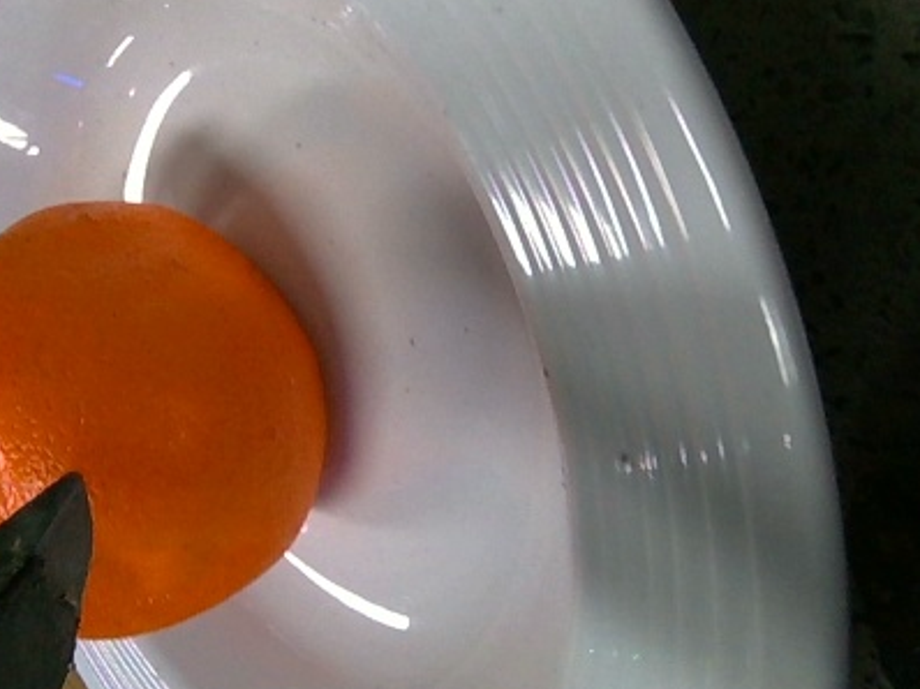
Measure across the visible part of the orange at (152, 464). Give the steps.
Physical size: about 7.1 cm
Endpoints: (30, 219), (220, 599)
Size in the image = sqrt((220 - 30)^2 + (599 - 219)^2) = 425 px
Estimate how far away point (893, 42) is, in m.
0.09
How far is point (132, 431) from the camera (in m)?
0.14
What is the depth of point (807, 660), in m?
0.08
